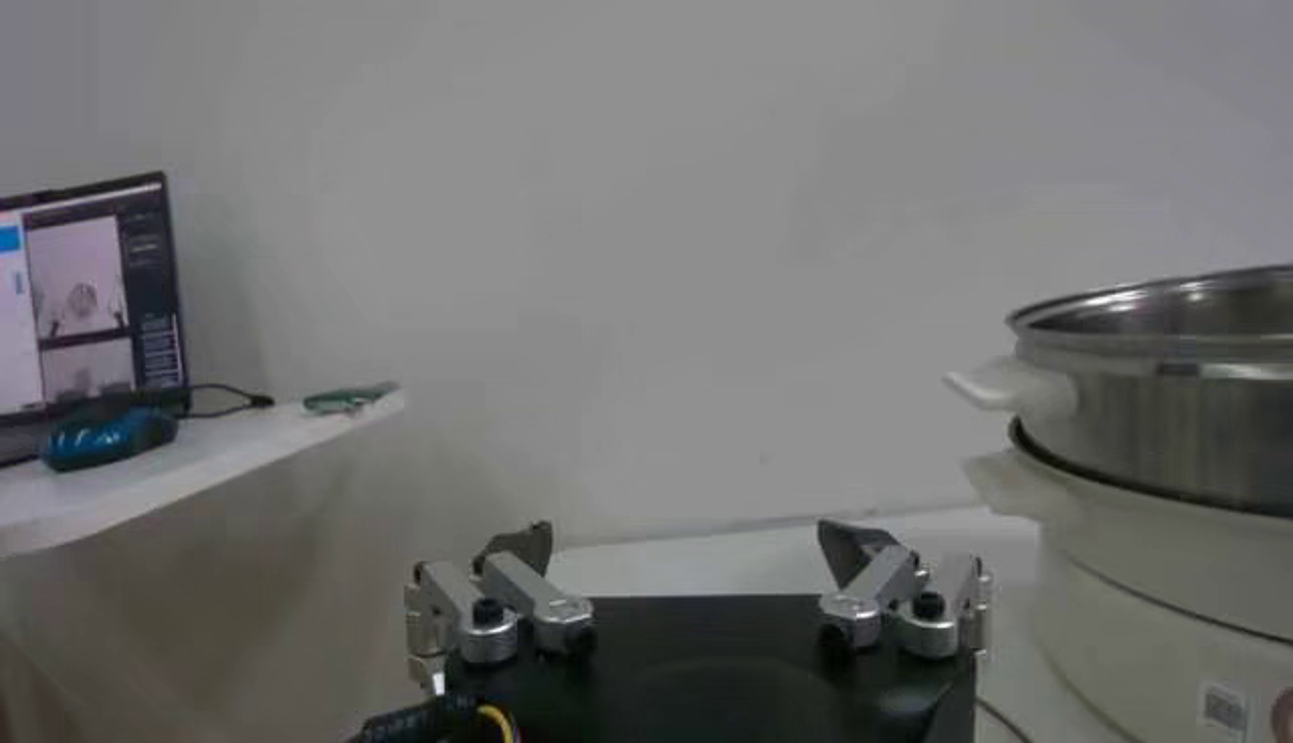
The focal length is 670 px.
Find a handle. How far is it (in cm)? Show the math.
Location: (1007, 386)
Endpoints: (951, 372), (1077, 401)
Apparent span = √((1077 - 951)² + (401 - 372)²) = 129 px
Actual span ≈ 7.2 cm
Depth = focal length × actual span / apparent span = 670 × 7.2 / 129 = 37.4 cm
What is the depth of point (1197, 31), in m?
0.582
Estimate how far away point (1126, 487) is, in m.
0.311
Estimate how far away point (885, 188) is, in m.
0.642
